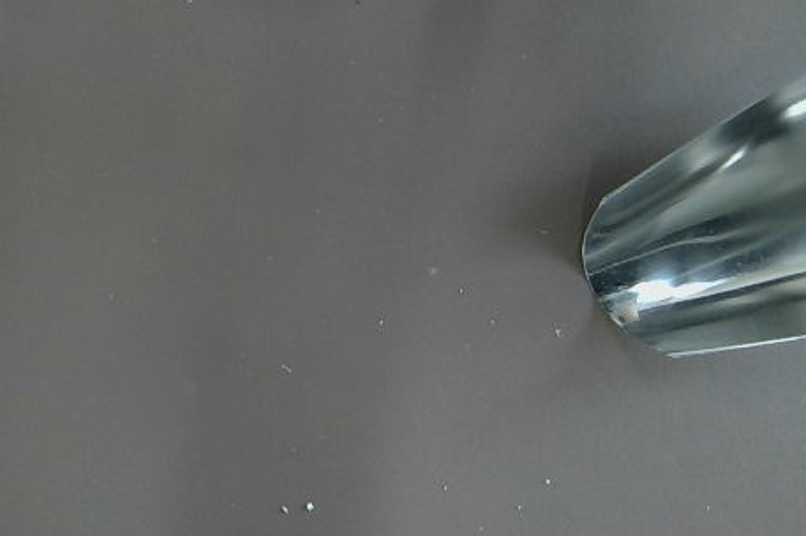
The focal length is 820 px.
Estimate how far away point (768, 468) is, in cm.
33.4
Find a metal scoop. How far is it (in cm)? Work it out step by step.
Position in the image: (734, 247)
Edges: (713, 127), (744, 347)
Apparent size = √((744 − 713)² + (347 − 127)²) = 222 px
True size ≈ 9.0 cm
Distance from the camera = focal length × true size / apparent size = 820 × 9.0 / 222 = 33.2 cm
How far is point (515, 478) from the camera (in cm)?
34.7
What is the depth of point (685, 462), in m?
0.339
